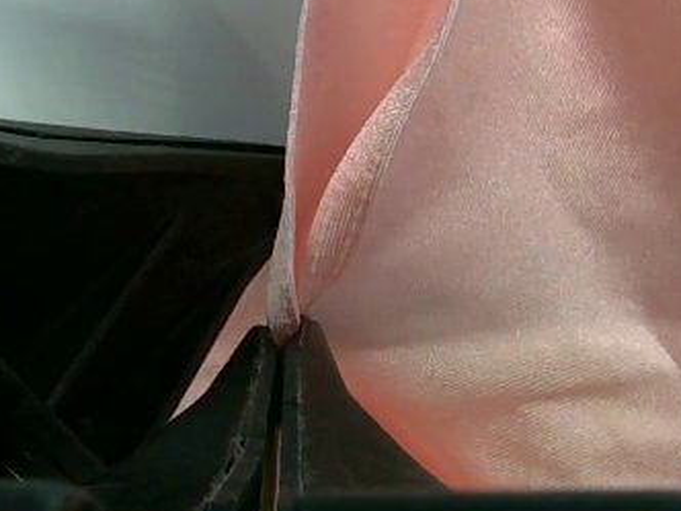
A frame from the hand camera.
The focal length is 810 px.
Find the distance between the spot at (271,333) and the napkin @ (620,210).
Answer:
7.2 centimetres
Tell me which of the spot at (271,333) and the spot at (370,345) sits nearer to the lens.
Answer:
The spot at (271,333)
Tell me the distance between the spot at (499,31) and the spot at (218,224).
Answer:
6.6 centimetres
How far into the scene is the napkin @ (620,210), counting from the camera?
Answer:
15.8 centimetres
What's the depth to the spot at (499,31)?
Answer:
15.5 centimetres
